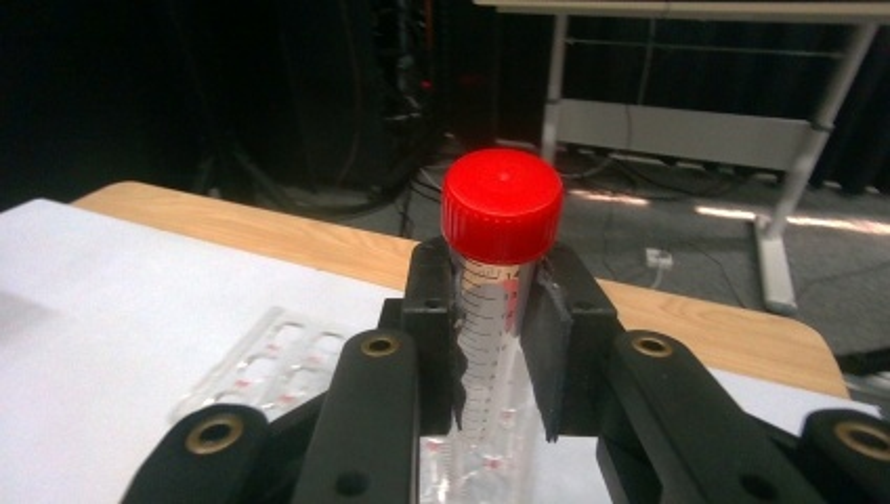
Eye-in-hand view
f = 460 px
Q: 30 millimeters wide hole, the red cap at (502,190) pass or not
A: yes
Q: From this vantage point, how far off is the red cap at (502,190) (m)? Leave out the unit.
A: 0.067
